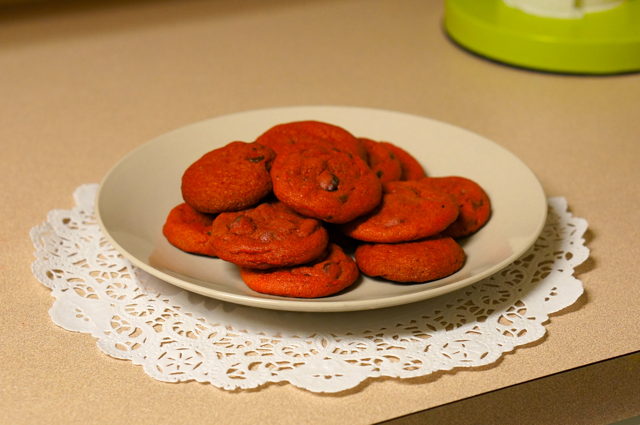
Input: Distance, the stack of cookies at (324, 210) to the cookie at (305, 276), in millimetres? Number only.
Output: 35
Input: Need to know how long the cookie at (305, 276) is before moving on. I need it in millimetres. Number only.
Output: 57
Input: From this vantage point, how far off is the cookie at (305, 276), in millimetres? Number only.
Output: 461
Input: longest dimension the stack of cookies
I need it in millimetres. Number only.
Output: 165
